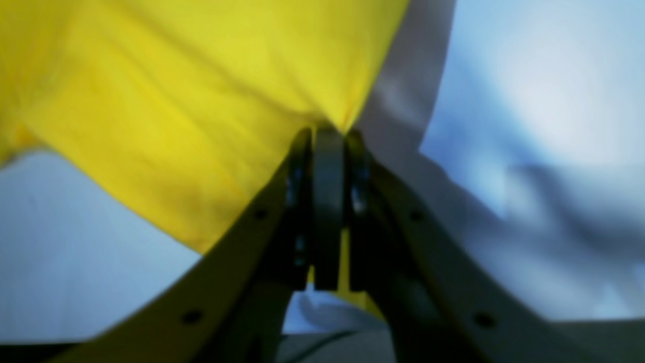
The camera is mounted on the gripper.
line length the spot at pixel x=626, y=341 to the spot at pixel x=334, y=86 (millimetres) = 139
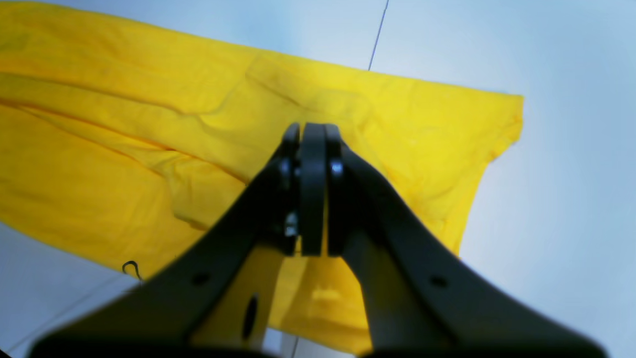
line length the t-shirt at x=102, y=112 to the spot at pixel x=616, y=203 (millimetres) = 442
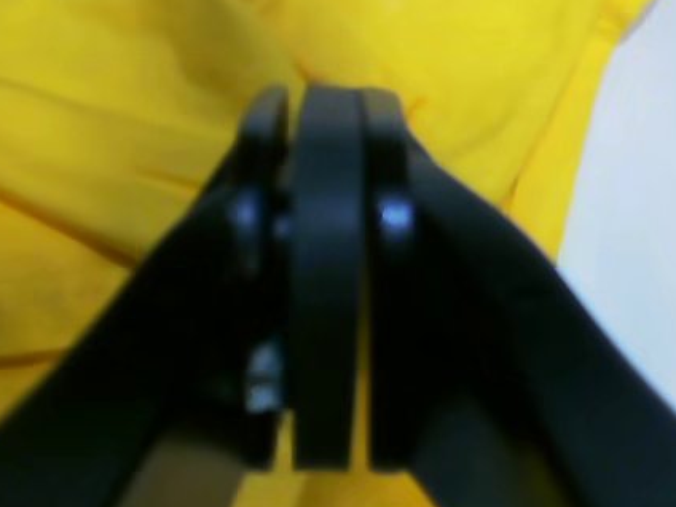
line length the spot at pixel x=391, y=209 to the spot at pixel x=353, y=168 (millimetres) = 6
